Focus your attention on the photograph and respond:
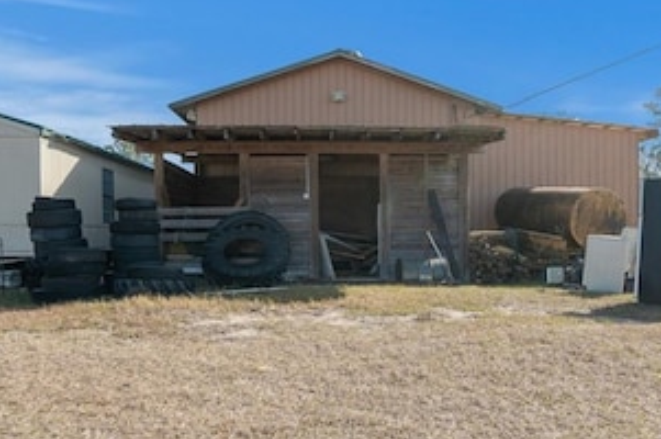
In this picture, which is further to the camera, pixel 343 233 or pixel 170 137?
pixel 343 233

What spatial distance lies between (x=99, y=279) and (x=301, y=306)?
342 cm

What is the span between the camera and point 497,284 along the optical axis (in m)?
11.8

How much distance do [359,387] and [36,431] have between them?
2.16m

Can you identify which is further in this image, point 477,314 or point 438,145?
point 438,145

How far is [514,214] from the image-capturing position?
14.3 metres

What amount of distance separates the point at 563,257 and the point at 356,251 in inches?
170

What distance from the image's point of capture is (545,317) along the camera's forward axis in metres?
7.57

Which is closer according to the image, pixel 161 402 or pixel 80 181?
pixel 161 402

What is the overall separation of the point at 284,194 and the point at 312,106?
3068 mm

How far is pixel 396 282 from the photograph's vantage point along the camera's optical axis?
11797 mm

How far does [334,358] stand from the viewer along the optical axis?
18.1ft

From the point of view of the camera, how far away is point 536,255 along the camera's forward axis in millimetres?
12787

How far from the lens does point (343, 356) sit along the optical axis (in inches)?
220

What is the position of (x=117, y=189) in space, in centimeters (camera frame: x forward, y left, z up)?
(1647, 552, 74)

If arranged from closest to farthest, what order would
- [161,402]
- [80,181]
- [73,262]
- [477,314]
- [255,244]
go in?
1. [161,402]
2. [477,314]
3. [73,262]
4. [255,244]
5. [80,181]

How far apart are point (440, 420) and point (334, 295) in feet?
18.9

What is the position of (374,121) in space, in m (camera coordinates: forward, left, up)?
(14.88, -1.05, 2.28)

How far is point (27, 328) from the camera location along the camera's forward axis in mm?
7270

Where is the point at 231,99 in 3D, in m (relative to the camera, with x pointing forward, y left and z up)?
(14.72, 2.28, 2.75)

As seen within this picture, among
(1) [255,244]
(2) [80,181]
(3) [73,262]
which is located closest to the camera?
(3) [73,262]

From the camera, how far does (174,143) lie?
11959 millimetres

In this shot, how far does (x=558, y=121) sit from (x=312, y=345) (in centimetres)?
1225
